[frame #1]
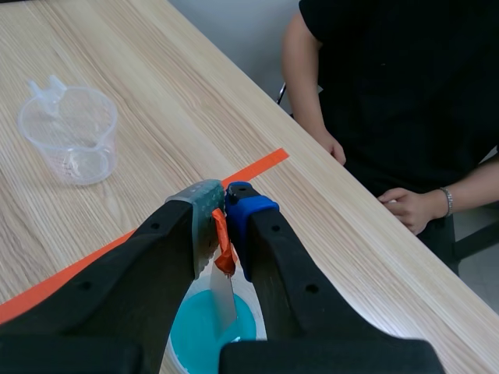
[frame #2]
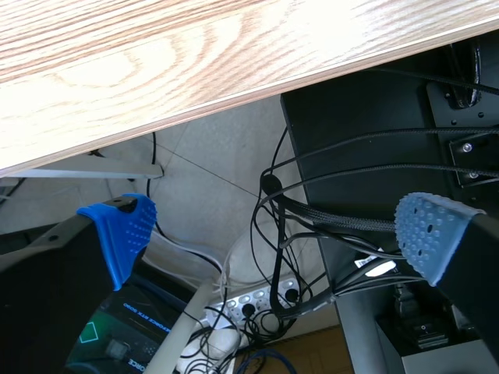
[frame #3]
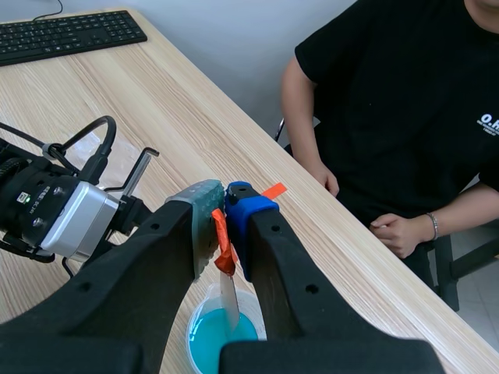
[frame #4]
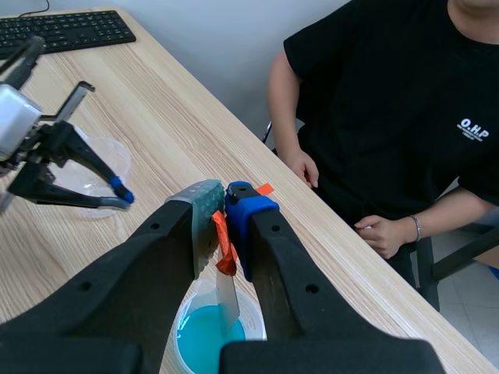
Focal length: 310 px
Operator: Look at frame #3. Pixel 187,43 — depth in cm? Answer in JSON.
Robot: {"result_cm": 85.3}
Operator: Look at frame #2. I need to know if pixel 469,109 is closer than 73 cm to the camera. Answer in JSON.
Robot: {"result": true}
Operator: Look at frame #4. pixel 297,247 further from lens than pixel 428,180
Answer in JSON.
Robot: {"result": false}
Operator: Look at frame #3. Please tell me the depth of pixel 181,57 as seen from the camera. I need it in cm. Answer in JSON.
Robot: {"result_cm": 70.4}
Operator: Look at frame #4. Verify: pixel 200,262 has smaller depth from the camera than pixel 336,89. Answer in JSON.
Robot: {"result": true}
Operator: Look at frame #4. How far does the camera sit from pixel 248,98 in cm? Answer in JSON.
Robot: {"result_cm": 100.3}
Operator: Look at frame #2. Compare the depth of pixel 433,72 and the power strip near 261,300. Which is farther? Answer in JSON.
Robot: {"result": "power strip near 261,300"}
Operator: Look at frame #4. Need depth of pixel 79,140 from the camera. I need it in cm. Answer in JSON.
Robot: {"result_cm": 26.4}
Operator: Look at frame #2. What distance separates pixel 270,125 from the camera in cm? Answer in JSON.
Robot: {"result_cm": 88.6}
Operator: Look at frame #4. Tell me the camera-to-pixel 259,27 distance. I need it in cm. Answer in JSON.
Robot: {"result_cm": 82.3}
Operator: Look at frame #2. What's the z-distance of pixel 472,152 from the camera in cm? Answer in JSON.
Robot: {"result_cm": 33.8}
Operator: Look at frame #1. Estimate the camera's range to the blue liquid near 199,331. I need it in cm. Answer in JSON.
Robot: {"result_cm": 29.9}
